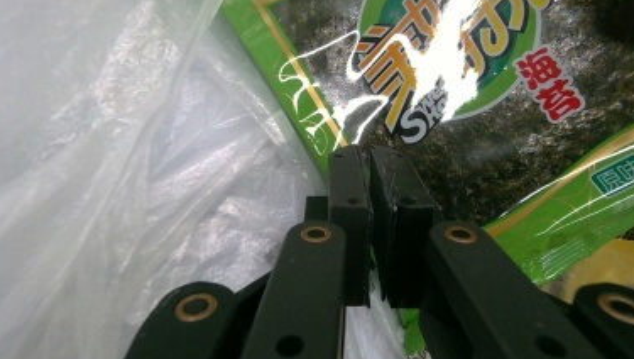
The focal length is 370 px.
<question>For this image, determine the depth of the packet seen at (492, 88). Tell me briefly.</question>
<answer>The distance between the lens and the packet seen at (492, 88) is 10.5 cm.</answer>
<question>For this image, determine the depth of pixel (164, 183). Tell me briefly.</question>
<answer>The distance between the lens and pixel (164, 183) is 10.1 cm.</answer>
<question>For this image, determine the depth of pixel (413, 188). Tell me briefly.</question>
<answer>The distance between the lens and pixel (413, 188) is 7.8 cm.</answer>
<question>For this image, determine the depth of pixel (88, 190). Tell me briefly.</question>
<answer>The distance between the lens and pixel (88, 190) is 9.5 cm.</answer>
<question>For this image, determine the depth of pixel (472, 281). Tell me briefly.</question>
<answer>The distance between the lens and pixel (472, 281) is 5.5 cm.</answer>
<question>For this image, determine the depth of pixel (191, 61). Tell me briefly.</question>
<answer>The distance between the lens and pixel (191, 61) is 11.0 cm.</answer>
